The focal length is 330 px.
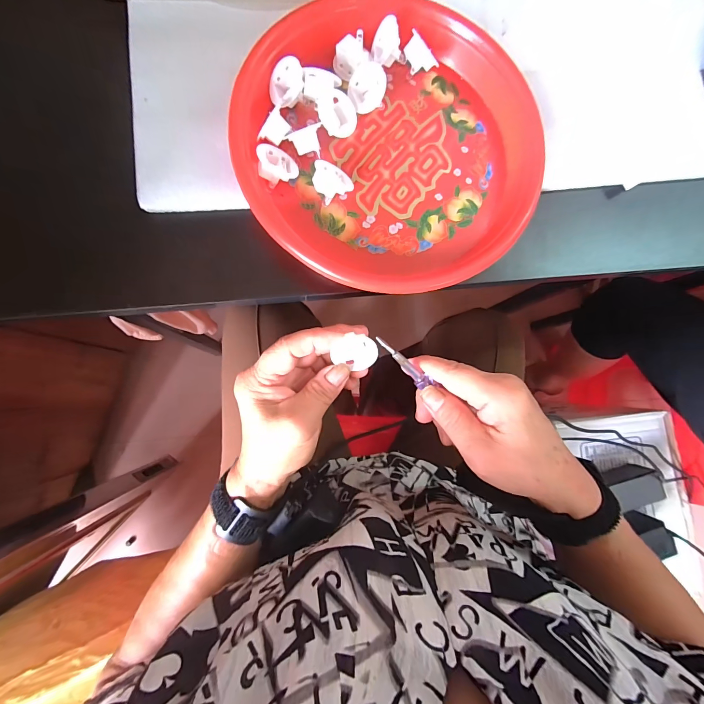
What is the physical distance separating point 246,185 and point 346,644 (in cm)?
28.5

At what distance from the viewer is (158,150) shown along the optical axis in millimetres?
263

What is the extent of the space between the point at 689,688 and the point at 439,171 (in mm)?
350

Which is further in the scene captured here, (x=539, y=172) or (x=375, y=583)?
(x=539, y=172)

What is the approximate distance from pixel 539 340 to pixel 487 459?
988 mm

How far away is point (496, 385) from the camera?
0.692 feet

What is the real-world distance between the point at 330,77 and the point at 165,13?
15.3 cm

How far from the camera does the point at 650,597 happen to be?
0.23 metres

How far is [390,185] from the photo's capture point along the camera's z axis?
27.5 centimetres

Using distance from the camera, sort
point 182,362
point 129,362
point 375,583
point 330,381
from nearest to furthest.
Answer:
point 375,583, point 330,381, point 129,362, point 182,362

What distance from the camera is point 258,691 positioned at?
6.07 inches

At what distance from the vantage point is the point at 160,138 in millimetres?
264

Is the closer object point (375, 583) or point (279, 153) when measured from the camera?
point (375, 583)

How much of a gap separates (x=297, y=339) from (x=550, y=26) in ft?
1.65

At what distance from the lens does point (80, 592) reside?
494 mm

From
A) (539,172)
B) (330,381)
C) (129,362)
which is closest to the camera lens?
(330,381)

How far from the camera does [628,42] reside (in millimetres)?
363

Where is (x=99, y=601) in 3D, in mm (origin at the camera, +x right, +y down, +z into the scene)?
(-363, 359, 480)

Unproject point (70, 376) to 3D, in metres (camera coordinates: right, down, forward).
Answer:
(-0.608, 0.054, 0.721)

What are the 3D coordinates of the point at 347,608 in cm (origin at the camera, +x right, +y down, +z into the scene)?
(-0.2, 13.6, 17.8)

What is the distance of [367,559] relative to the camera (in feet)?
0.66

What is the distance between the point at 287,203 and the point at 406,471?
29.2 centimetres

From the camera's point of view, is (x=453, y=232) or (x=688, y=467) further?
(x=688, y=467)
